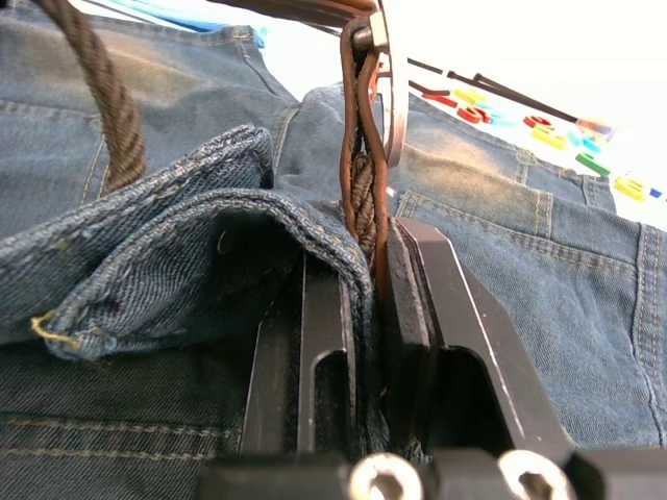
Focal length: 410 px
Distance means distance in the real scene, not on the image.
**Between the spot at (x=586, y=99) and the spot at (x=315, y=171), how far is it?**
52.5 cm

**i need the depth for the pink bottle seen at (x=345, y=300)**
This image doesn't seem to have a pink bottle in it.

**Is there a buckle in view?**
yes

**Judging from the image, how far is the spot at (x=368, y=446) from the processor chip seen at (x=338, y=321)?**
No processor chip in view, so I can't say.

